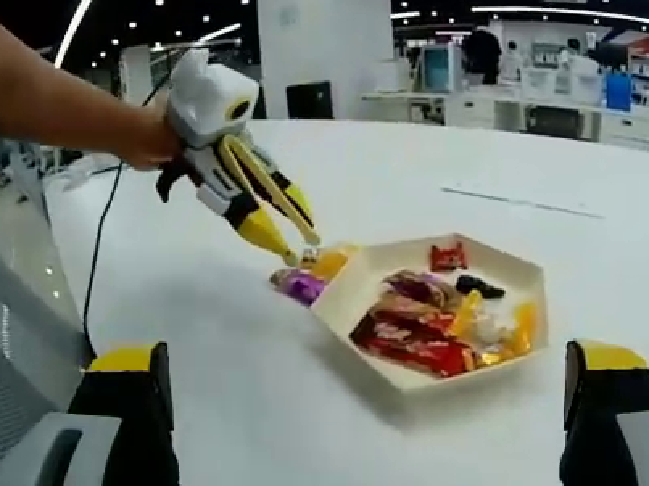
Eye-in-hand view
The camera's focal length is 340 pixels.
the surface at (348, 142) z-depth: 102.6 cm
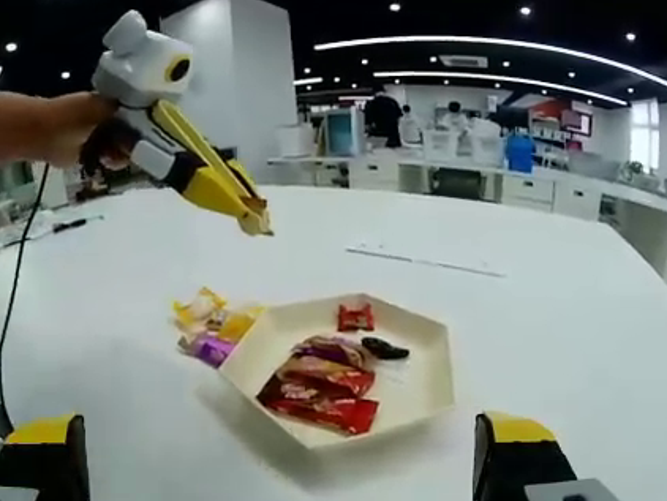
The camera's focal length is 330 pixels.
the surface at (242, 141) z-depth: 274.2 cm
